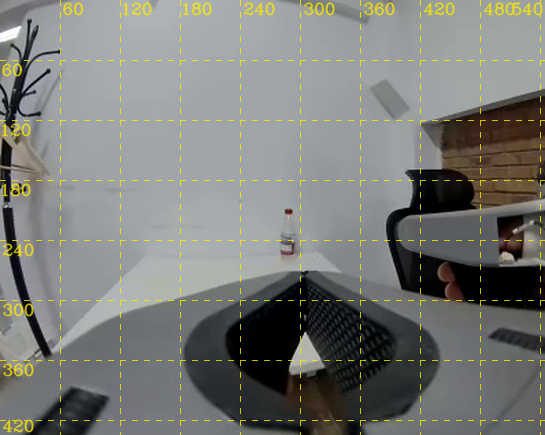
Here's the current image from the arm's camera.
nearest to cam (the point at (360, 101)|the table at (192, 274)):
the table at (192, 274)
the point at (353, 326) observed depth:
2.9 inches
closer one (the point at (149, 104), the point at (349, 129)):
the point at (149, 104)
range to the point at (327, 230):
40.9 inches
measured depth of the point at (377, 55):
32.5 inches
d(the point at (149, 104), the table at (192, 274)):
30.4 inches
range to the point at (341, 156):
38.8 inches
